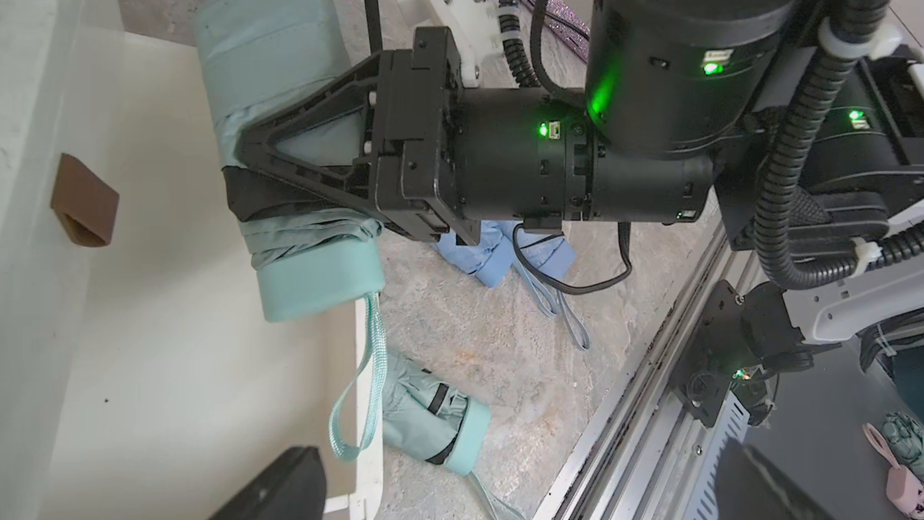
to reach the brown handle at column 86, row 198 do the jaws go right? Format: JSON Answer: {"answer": false}
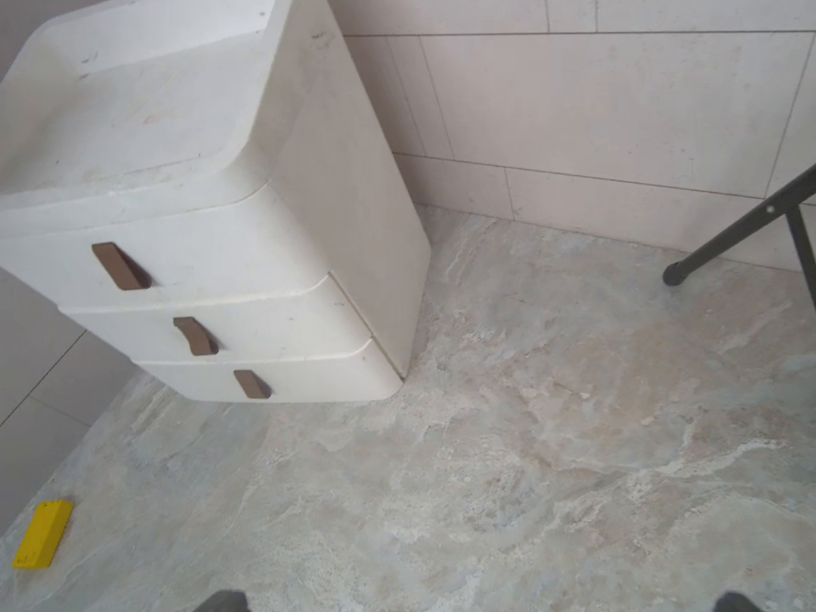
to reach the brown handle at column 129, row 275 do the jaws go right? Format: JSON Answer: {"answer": false}
